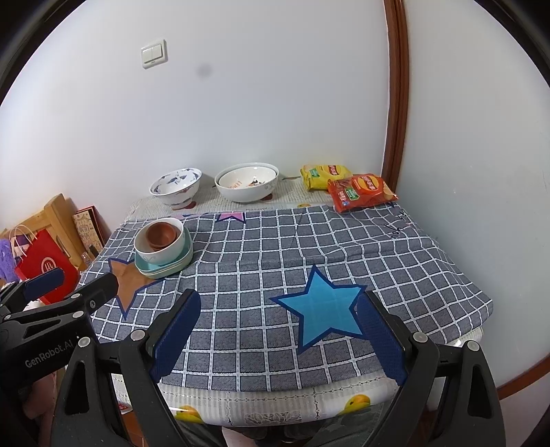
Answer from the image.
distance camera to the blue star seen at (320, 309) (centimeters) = 34
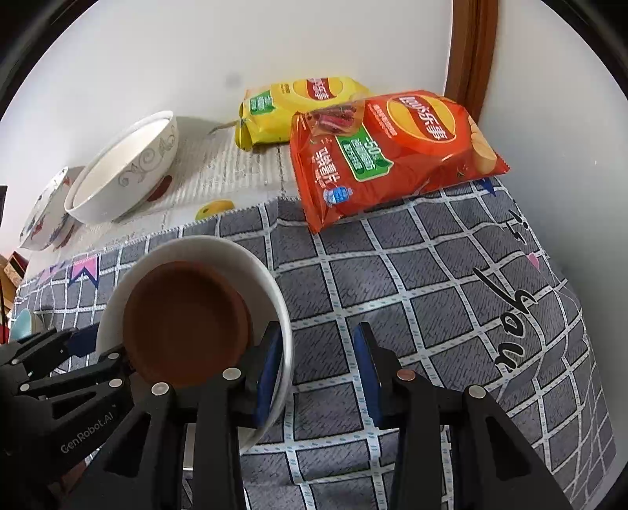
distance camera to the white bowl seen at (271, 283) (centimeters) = 10
